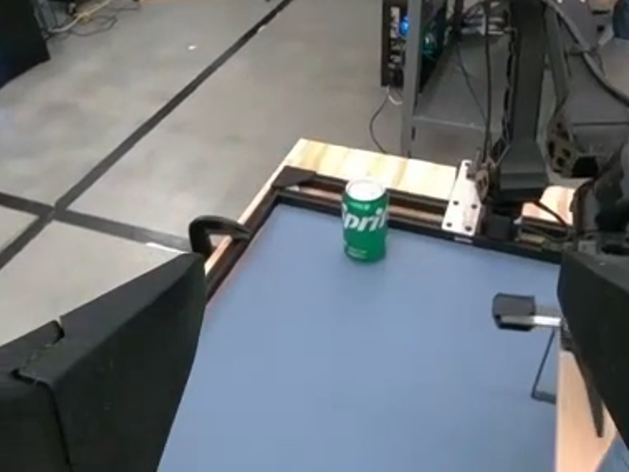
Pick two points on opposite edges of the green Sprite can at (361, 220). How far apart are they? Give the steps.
Real span ≈ 6.0 cm
Endpoints: (343, 220), (386, 220)
Apparent span = 386 - 343 = 43 px
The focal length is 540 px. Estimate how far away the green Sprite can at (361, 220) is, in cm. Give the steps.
Distance = focal length * real span / apparent span = 540 * 6.0 / 43 = 75.3 cm
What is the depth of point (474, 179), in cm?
88.1
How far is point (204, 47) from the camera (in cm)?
341.1
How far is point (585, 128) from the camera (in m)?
0.520
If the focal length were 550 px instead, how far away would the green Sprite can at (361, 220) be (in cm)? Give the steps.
Distance = focal length * real span / apparent span = 550 * 6.0 / 43 = 76.7 cm
